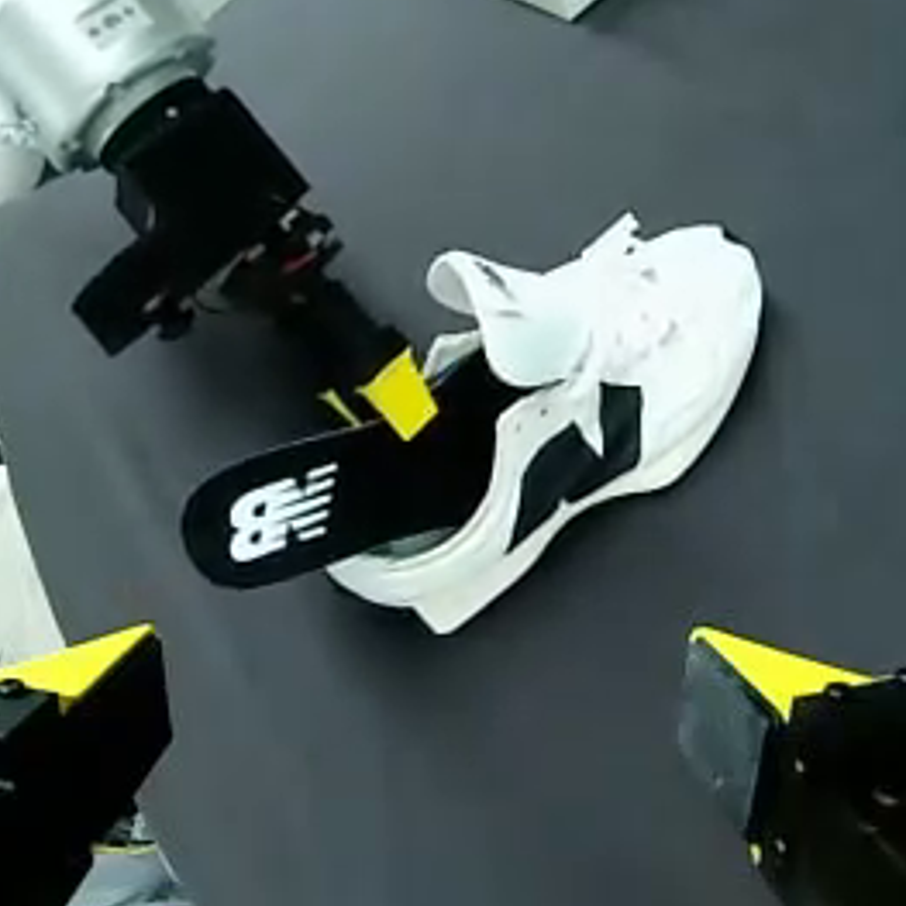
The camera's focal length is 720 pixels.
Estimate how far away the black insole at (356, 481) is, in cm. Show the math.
Physical size ~ 6.2 cm
Opposite edges: (333, 430), (385, 543)
Size in pixels = sqrt((385 - 333)**2 + (543 - 430)**2) = 124 px
Distance = focal length * physical size / size in pixels = 720 * 6.2 / 124 = 36.0 cm
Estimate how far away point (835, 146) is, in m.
0.427
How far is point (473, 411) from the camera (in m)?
0.368
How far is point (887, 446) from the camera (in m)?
0.346
